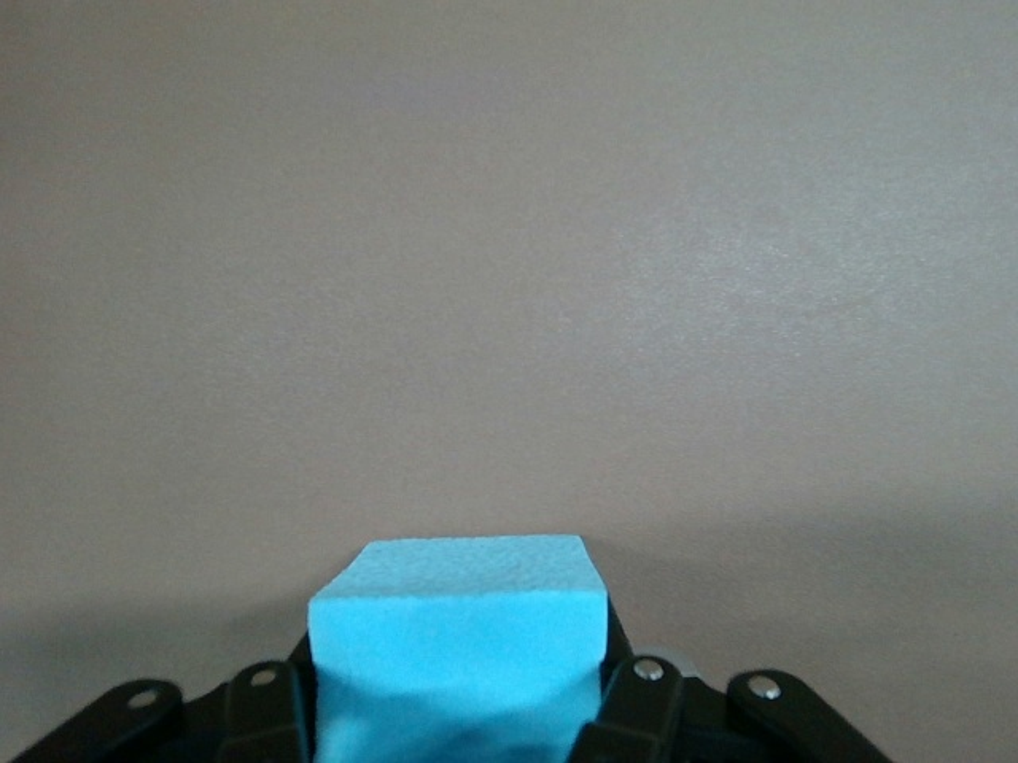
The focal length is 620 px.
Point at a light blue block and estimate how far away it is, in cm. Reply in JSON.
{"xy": [457, 647], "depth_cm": 11.2}
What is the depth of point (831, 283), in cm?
19.1
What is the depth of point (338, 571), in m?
0.181
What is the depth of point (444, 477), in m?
0.184
